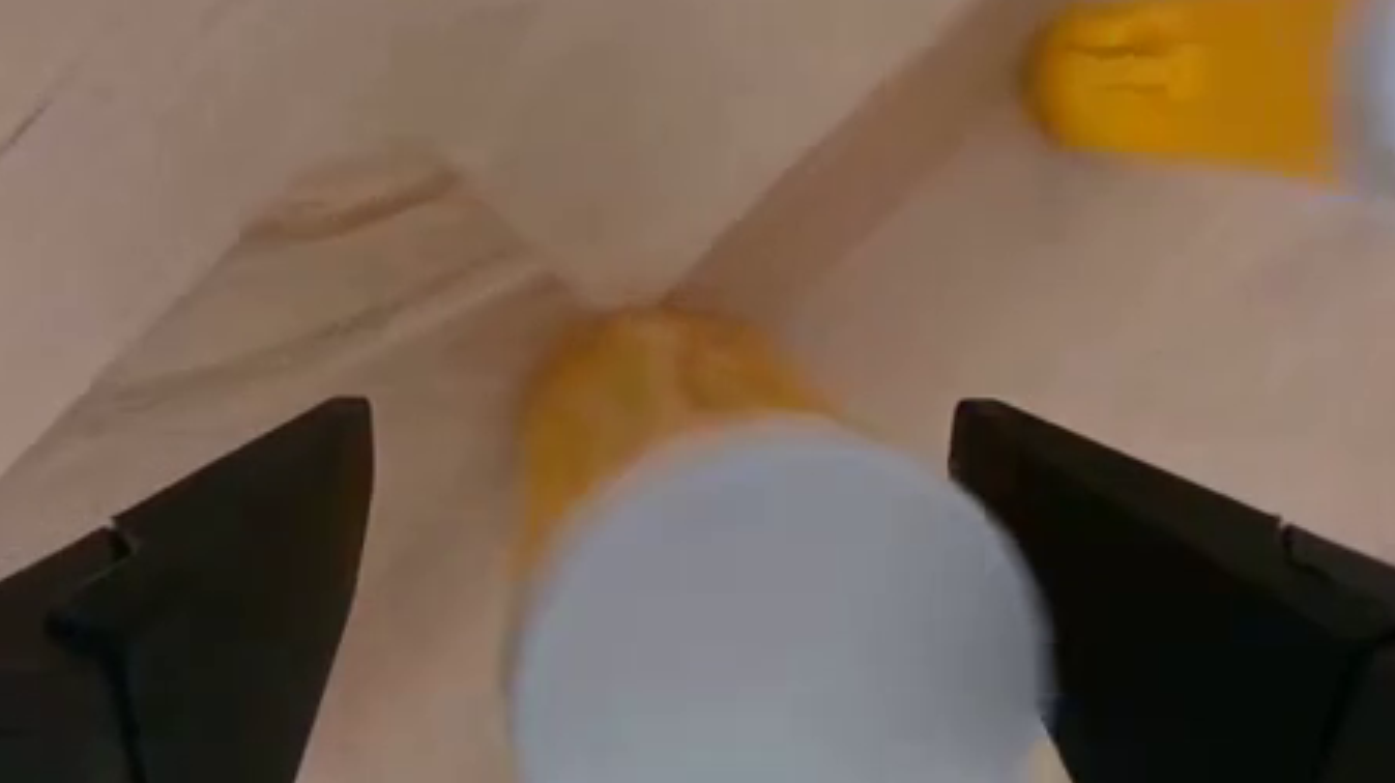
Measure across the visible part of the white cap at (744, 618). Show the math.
Real size ≈ 4.2 cm
Opposite edges: (526, 618), (1039, 618)
Apparent size = 1039 − 526 = 513 px
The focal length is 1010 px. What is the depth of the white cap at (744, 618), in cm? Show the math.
Distance from the camera = focal length × real size / apparent size = 1010 × 4.2 / 513 = 8.3 cm
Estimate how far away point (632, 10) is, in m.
0.137
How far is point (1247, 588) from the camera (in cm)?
6.6
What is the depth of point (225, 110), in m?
0.134
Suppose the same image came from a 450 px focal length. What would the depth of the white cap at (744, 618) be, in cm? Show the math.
Distance from the camera = focal length × real size / apparent size = 450 × 4.2 / 513 = 3.7 cm
